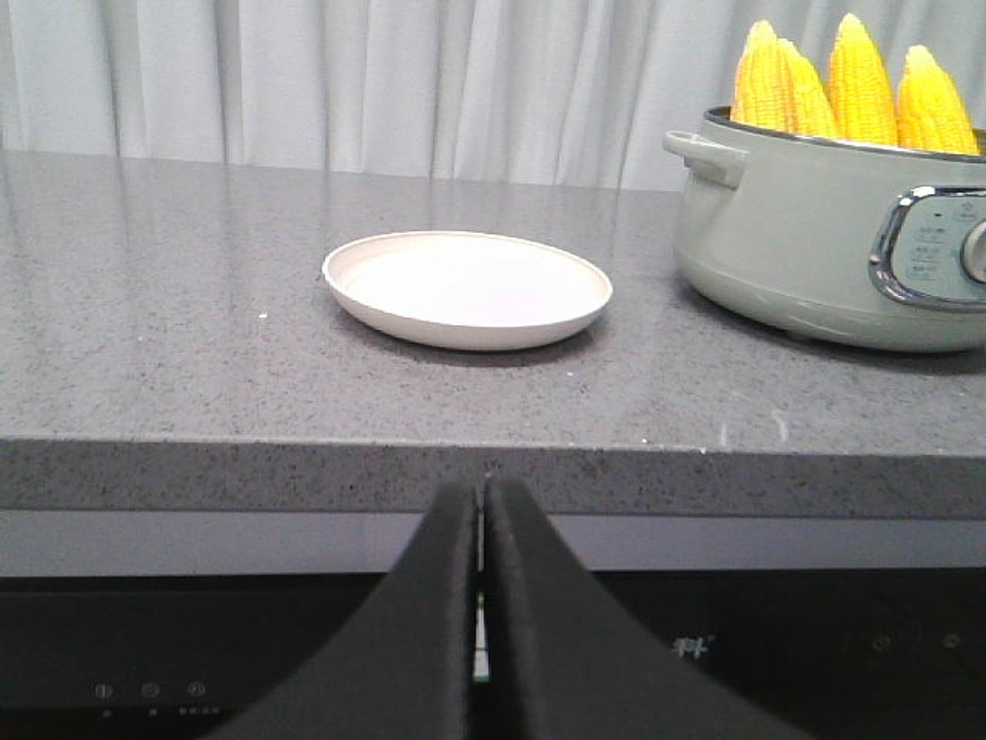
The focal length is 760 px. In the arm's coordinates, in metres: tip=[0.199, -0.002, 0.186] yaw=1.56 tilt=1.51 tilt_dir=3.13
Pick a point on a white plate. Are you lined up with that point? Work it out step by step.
White plate: pixel (442, 289)
Spot straight below the gripper: below the picture
Offset right in the picture ≈ -0.007 m
Offset up in the picture ≈ 0.417 m
Picture right, in the arm's axes = (cos(yaw), sin(yaw)) = (cos(1.56), sin(1.56)) = (0.011, 1.000)
Picture up, in the arm's axes = (-sin(yaw), cos(yaw)) = (-1.000, 0.011)
Move = offset right × picture right + offset up × picture up = -0.007 × (0.011, 1.000) + 0.417 × (-1.000, 0.011) = (-0.417, -0.002) m
Target = tip + move = (0.199, -0.002) + (-0.417, -0.002) = (-0.218, -0.004) m
Length of the move = √((-0.417)² + (-0.002)²) = 0.417 m
Lined up (within 0.02 m)? 0.417 ≥ 0.02, so no
